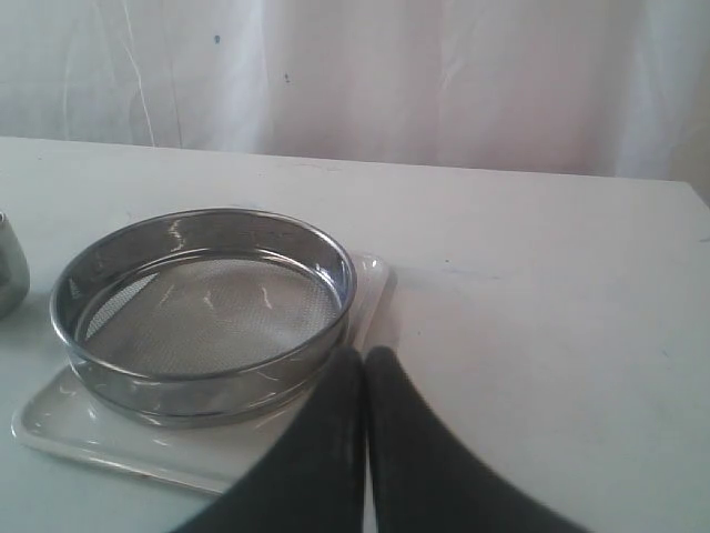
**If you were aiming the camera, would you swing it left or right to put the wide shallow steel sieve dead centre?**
left

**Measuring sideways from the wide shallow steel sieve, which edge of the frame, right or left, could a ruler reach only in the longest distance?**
right

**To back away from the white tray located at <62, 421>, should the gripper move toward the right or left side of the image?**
right

